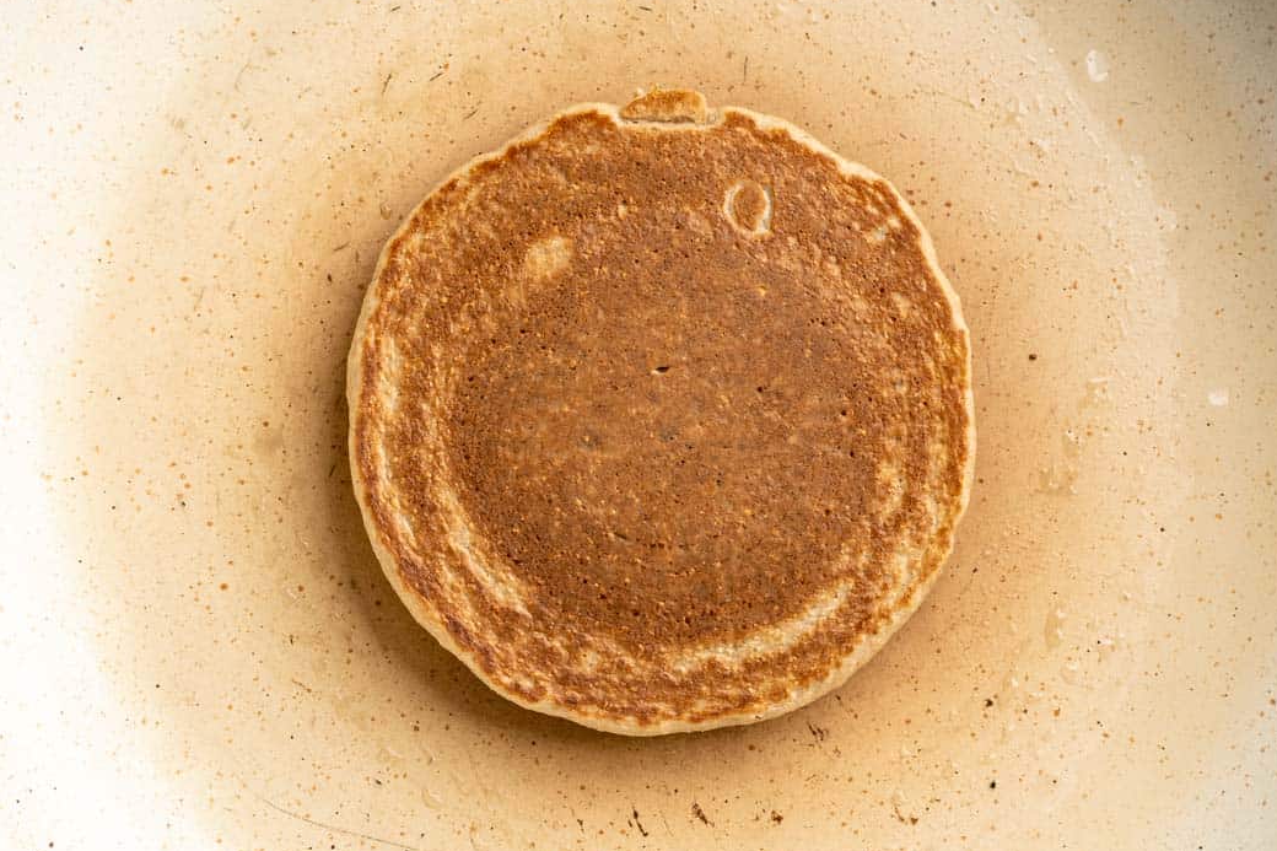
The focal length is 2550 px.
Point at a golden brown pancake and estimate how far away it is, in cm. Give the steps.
Location: (663, 415)
Edge pixels: (605, 106), (716, 725)
Size in the image = √((716 − 605)² + (725 − 106)²) = 629 px
Real size ≈ 10.5 cm
Distance from the camera = focal length × real size / size in the image = 2550 × 10.5 / 629 = 42.6 cm
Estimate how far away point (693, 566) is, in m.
0.425
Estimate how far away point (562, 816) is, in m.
0.431
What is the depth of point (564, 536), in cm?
42.5
